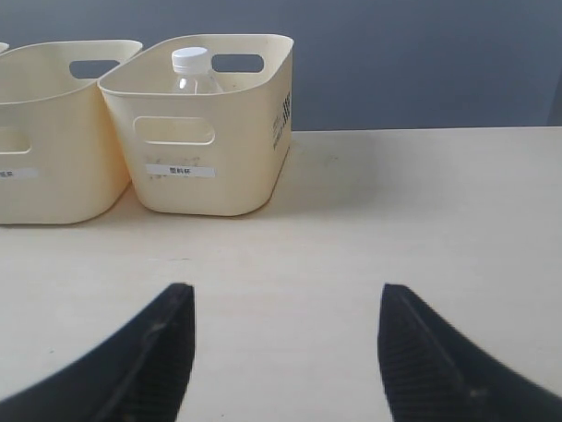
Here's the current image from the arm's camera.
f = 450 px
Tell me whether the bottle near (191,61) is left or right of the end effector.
I'd say left.
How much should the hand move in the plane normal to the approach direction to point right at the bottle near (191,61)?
It's 99 mm left and 35 mm up.
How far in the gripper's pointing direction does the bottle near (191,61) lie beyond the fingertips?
Something like 392 mm.
